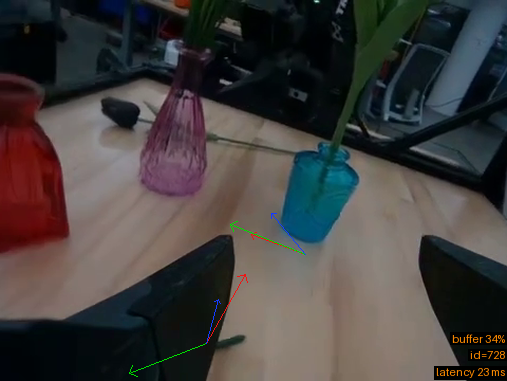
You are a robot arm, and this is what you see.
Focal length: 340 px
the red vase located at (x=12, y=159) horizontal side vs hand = Left
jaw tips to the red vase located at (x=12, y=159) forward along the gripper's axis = 0.115 metres
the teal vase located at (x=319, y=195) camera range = 0.334 metres
